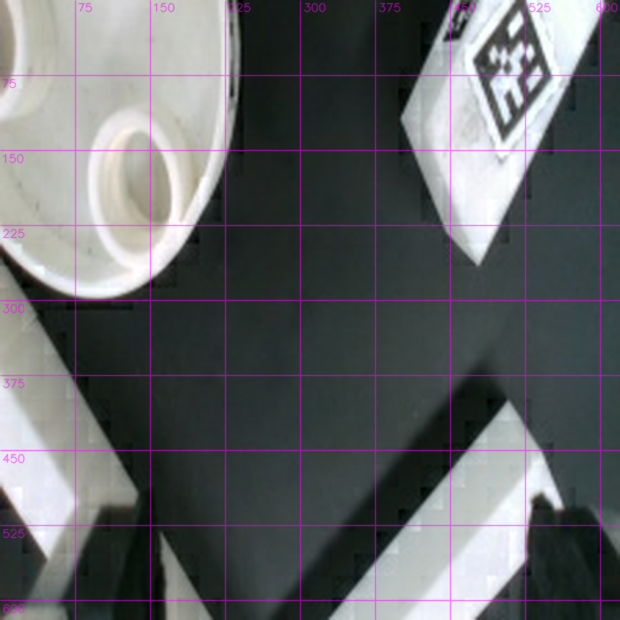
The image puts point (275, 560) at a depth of twenty-two centimetres.
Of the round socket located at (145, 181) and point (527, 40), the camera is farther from the round socket located at (145, 181).
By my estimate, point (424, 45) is eighteen centimetres from the camera.
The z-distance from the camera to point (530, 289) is twenty centimetres.
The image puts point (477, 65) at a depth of fifteen centimetres.
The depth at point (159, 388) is twenty centimetres.
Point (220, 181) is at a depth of eighteen centimetres.
